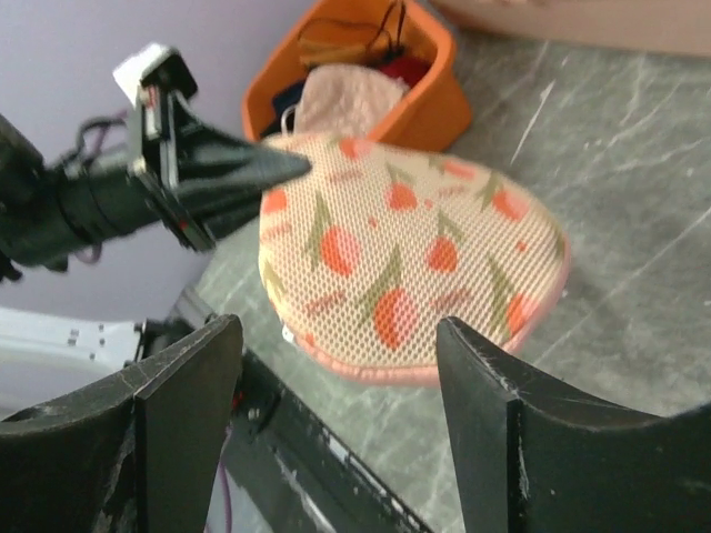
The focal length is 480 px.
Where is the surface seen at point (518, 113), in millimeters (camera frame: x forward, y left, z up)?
(509, -173, 162)

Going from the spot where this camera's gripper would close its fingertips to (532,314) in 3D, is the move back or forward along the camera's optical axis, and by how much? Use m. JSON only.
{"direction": "forward", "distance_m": 0.090}

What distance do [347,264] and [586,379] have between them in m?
0.225

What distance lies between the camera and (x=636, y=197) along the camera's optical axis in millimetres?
388

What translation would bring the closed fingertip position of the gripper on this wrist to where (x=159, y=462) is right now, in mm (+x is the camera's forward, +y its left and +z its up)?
(-63, 30, -17)

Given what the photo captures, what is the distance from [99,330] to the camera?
542 mm

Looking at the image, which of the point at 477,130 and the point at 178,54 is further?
the point at 477,130

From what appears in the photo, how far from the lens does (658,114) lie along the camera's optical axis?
403mm

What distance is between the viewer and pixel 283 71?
76.6 cm

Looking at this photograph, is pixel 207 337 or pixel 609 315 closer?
pixel 207 337

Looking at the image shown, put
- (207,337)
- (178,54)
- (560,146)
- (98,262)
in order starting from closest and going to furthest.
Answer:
(207,337) < (178,54) < (560,146) < (98,262)

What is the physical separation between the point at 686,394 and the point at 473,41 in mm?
478

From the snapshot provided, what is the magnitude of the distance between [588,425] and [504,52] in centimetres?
58.8

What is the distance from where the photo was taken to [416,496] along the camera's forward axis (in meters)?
0.414

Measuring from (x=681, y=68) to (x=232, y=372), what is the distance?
1.500 ft

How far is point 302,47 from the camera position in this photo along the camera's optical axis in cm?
69.3

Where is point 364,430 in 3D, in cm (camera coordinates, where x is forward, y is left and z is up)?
(48.0, -0.9, -16.3)

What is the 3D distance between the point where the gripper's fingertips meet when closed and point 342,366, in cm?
8.5

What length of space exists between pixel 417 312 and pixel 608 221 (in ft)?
0.811

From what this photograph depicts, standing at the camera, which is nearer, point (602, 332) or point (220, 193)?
point (220, 193)

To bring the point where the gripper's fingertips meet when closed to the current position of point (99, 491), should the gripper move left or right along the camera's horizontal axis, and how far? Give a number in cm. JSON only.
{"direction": "left", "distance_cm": 3.1}

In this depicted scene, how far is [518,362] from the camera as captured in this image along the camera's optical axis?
0.101 metres

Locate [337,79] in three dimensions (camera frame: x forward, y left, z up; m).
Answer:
(0.577, 0.022, 0.225)

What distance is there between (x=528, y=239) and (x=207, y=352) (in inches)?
7.72

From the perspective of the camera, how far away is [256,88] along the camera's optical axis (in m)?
0.774

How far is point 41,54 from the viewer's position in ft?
2.183

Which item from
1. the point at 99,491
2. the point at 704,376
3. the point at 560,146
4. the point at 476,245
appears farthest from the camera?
the point at 560,146
